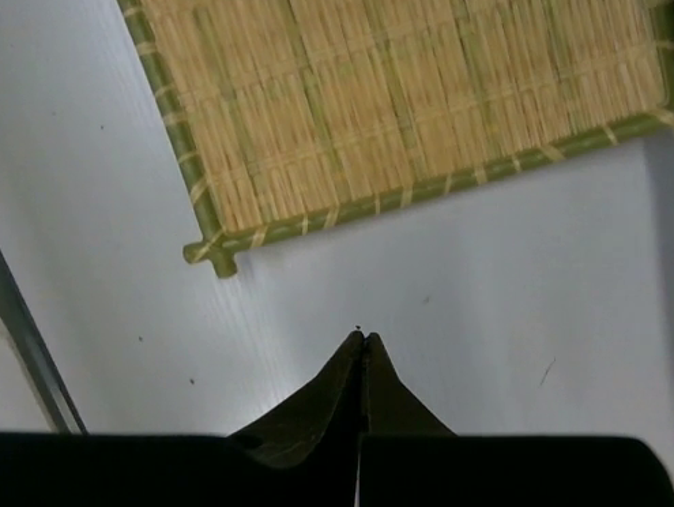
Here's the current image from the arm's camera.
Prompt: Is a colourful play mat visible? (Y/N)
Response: N

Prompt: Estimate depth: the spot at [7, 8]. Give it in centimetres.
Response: The camera is 24.5 cm from the spot at [7, 8].

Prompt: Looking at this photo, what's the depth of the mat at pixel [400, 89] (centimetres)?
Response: Approximately 23.1 cm.

